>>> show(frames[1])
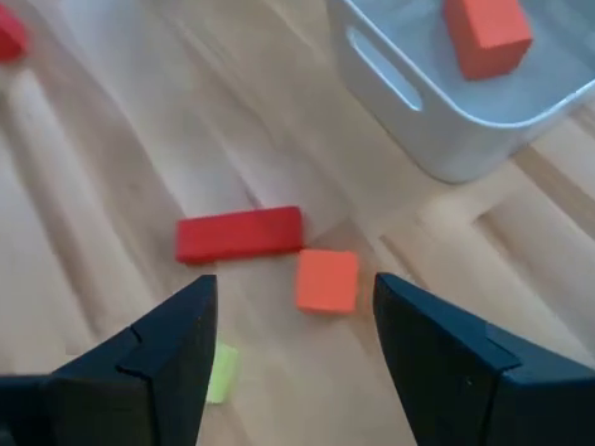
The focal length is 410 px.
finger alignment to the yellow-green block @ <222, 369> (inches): left by 1.3, down by 3.9
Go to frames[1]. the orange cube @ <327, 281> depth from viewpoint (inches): 8.1
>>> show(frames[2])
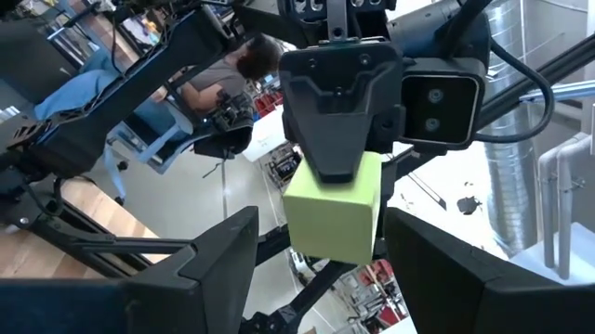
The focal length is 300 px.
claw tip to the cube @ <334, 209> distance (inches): 0.6
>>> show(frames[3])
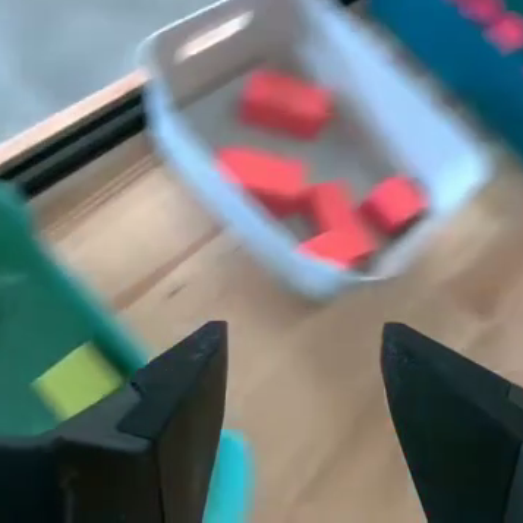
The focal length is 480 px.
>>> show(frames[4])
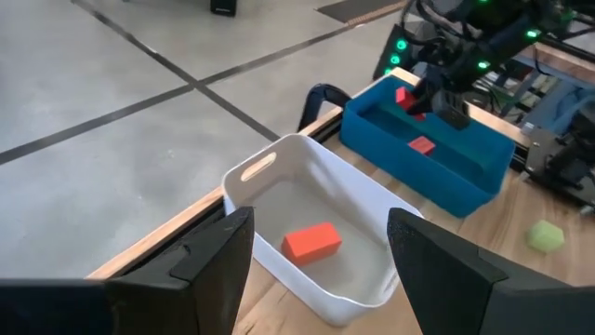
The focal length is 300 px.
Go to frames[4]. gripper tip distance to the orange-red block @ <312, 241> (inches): 9.1
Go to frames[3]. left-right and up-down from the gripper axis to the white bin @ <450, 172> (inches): right by 4.4, up by 0.2
